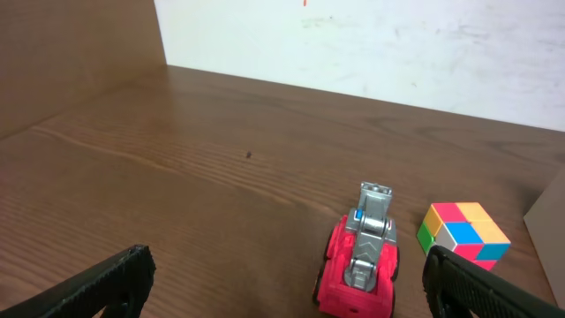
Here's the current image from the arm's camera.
(1) Tap the coloured block seen at x=450, y=213 on its right side, camera view. Does the coloured block seen at x=450, y=213 end up closer or farther, relative to the red toy truck?
Solution: Closer
(2) To help a person at the camera spot the coloured block seen at x=450, y=213, should I tell them it's right or left of the red toy truck?
Solution: Right
